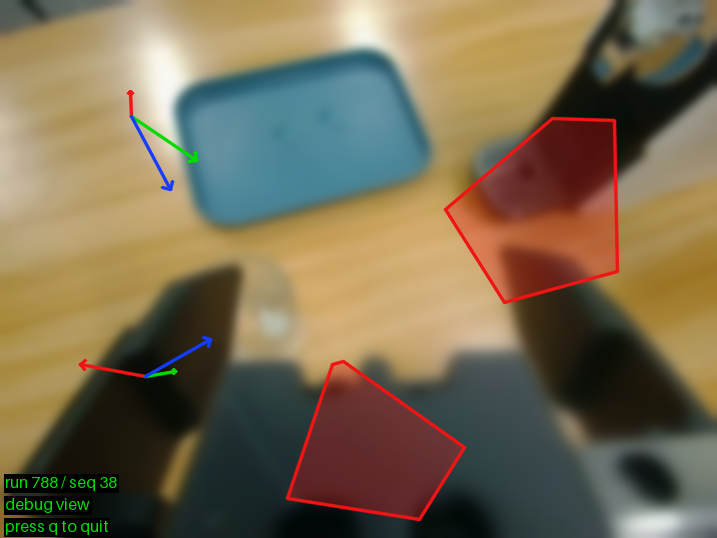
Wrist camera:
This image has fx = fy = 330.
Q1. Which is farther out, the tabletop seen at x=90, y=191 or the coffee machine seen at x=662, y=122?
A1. the tabletop

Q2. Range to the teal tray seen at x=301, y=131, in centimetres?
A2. 34.7cm

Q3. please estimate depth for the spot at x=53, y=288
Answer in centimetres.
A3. 29.1cm

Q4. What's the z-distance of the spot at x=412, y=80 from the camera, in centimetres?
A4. 37.7cm

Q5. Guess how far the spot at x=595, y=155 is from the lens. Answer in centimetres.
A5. 27.5cm

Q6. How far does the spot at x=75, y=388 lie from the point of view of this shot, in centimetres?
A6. 27.1cm

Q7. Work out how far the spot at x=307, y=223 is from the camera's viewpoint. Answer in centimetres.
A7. 32.2cm

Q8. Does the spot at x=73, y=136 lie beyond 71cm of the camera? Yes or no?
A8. no

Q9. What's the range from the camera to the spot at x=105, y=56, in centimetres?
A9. 36.1cm

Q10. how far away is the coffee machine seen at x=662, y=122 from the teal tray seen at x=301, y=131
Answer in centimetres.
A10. 30.0cm

